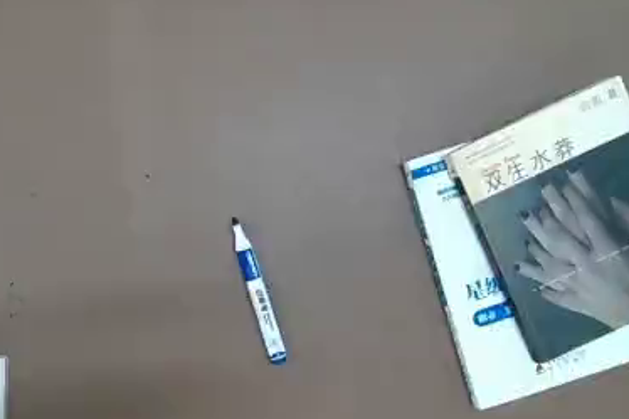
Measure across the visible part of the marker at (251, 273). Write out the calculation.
Actual size: about 13.8 cm
Opposite edges: (234, 217), (280, 364)
Size in the image = sqrt((280 - 234)^2 + (364 - 217)^2) = 154 px
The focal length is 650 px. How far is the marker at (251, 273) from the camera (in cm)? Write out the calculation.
Depth = focal length * actual size / size in the image = 650 * 13.8 / 154 = 58.2 cm
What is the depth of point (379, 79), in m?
0.59
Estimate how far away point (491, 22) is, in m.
0.59
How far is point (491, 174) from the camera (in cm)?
57.3
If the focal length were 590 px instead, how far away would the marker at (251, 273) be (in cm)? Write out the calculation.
Depth = focal length * actual size / size in the image = 590 * 13.8 / 154 = 52.9 cm
